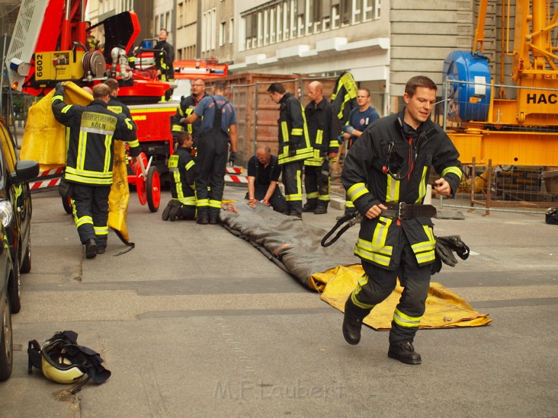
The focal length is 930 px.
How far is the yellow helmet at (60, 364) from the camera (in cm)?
539.8
